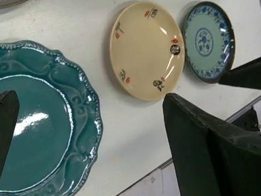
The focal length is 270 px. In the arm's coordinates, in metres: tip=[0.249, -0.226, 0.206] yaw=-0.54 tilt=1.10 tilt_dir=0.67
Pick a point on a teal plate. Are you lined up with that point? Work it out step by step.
Teal plate: pixel (22, 133)
Where the gripper would land, going straight down: (1, 95)
Error right in the picture ≈ 0.025 m
Error up in the picture ≈ -0.044 m
Picture right, in the arm's axes = (cos(yaw), sin(yaw)) = (cos(-0.54), sin(-0.54)) = (0.858, -0.514)
Picture up, in the arm's axes = (-sin(yaw), cos(yaw)) = (0.514, 0.858)
Move = error right * picture right + error up * picture up = 0.025 * (0.858, -0.514) + (-0.044) * (0.514, 0.858) = (-0.001, -0.051) m
New position = tip + move = (0.249, -0.226) + (-0.001, -0.051) = (0.248, -0.277) m
Length of the move = sqrt((-0.001)^2 + (-0.051)^2) = 0.051 m
Lined up (within 0.02 m)? 0.051 >= 0.02, so no
